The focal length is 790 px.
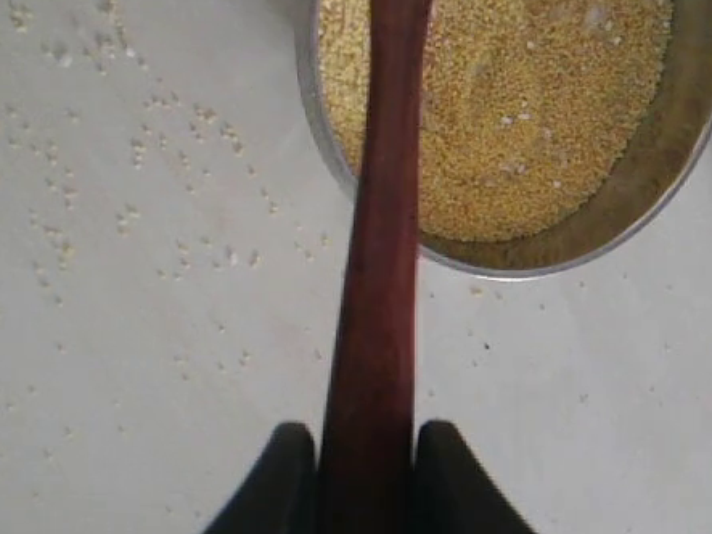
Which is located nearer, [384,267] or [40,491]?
[384,267]

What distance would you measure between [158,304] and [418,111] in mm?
176

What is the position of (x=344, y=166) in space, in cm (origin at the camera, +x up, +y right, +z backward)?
(2.8, -0.3, -21.8)

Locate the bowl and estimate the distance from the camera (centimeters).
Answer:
[696, 118], 25.3 centimeters

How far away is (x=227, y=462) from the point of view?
0.29m

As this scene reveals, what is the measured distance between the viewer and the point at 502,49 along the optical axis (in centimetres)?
25.5

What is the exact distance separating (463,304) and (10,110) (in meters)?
0.17

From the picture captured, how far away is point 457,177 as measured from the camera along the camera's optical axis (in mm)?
250

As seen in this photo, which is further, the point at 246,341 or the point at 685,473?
the point at 685,473

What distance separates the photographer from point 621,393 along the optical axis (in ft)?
1.15

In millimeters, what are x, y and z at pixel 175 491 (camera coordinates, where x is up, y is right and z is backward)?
(-82, -65, -290)

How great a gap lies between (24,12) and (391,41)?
0.16 metres

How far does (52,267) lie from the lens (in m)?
0.26

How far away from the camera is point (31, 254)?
255 millimetres

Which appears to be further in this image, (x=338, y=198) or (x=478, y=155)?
(x=338, y=198)

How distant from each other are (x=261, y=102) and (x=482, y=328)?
12.7cm

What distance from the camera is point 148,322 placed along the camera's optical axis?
27.2 centimetres

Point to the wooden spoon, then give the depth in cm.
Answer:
[375,320], 10.9 cm

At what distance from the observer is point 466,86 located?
25.0 cm
